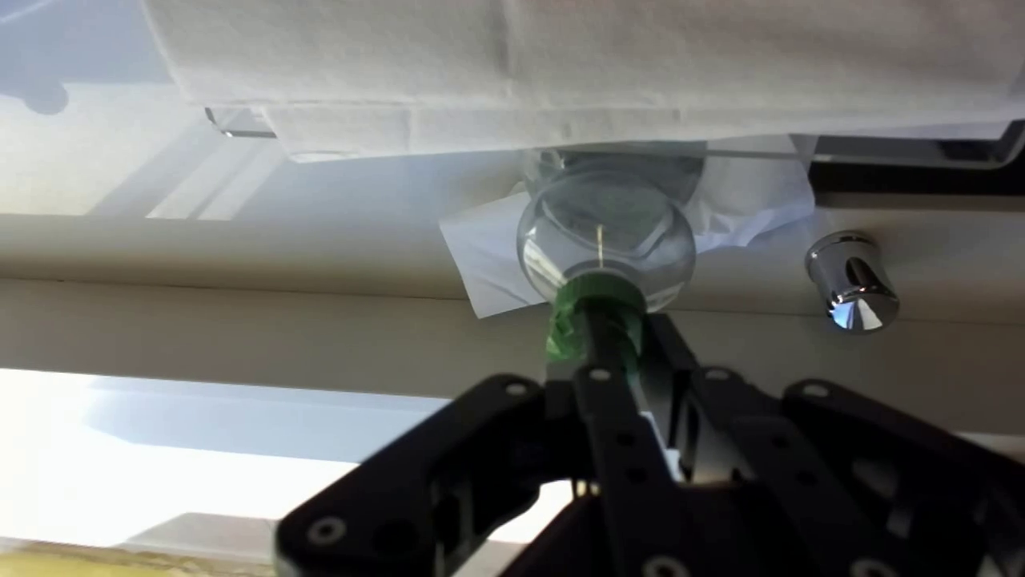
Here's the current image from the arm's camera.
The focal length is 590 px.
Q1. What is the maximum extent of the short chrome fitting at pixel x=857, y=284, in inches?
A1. 2.7 in.

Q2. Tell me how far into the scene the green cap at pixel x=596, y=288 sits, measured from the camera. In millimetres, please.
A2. 177 mm.

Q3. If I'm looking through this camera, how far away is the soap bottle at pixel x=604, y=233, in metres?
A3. 0.195 m.

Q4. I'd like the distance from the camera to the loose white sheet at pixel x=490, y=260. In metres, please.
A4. 0.409 m.

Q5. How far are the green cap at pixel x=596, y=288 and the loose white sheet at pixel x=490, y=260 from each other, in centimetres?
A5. 23.7 cm.

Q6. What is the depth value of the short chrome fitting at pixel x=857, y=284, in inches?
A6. 14.7 in.

